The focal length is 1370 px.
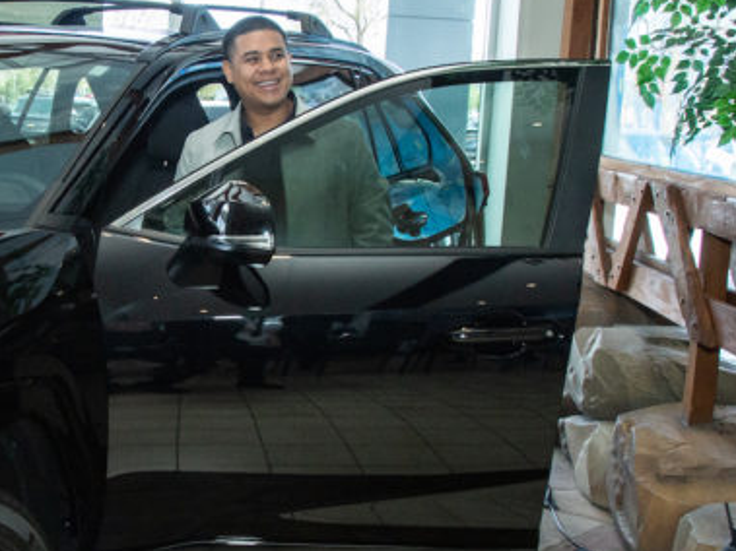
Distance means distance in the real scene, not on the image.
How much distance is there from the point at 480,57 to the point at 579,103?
6.84m

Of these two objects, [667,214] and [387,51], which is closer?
[667,214]

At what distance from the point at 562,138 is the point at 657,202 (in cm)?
298

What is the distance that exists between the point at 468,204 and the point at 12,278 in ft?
3.60

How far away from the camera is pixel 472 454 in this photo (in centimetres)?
312

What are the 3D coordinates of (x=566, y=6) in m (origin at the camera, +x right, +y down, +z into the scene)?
(1.07, -1.48, 7.81)

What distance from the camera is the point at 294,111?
3539mm

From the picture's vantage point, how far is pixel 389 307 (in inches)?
119

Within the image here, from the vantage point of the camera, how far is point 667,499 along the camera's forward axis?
14.8 feet

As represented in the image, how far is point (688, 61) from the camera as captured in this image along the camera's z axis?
4.02 m

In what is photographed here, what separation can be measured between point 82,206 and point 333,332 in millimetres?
604

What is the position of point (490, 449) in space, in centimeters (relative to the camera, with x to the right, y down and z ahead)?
(26, 38, 312)

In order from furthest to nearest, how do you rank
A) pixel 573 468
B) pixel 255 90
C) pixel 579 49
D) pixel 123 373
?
pixel 579 49, pixel 573 468, pixel 255 90, pixel 123 373

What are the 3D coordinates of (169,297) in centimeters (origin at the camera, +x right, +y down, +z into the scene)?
(-42, 5, 287)

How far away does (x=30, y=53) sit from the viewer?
3.35 m

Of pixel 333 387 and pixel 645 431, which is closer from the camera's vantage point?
pixel 333 387

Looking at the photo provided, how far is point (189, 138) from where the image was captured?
3354 millimetres

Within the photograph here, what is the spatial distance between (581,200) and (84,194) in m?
1.12

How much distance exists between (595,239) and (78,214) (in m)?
4.72

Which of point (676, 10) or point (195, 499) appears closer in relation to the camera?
point (195, 499)

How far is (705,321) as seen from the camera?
5048 mm

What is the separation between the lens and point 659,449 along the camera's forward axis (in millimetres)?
4688

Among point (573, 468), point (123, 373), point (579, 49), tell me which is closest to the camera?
point (123, 373)
